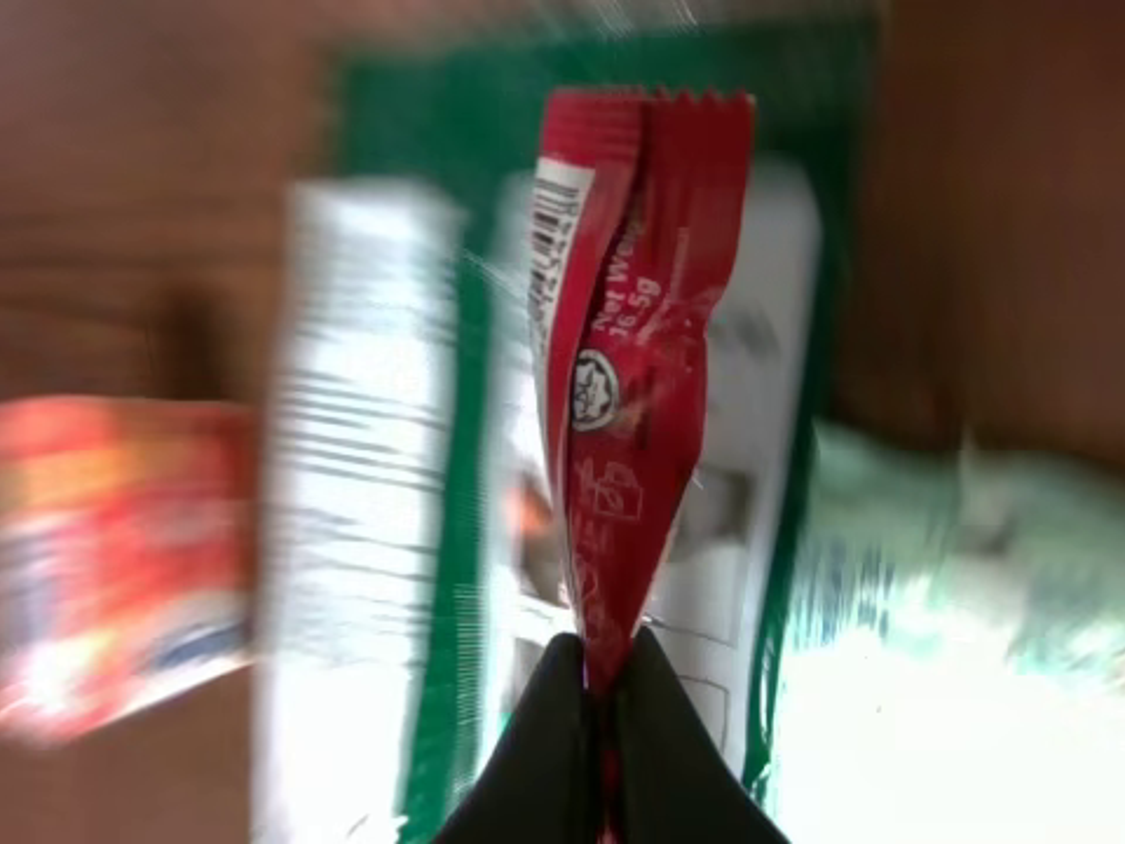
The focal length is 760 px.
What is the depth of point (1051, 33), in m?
0.143
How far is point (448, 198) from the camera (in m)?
0.170
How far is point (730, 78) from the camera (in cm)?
15.8
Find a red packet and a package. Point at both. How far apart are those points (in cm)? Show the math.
Red packet: pixel (638, 186), depth ~ 8.2 cm
Package: pixel (108, 479), depth ~ 17.2 cm
Gap across the image ~ 12.1 cm
Depth gap = 17.2 - 8.2 = 9.0 cm
Total distance = sqrt(gap across the image**2 + depth gap**2) = sqrt(12.1**2 + 9.0**2) = 15.1 cm
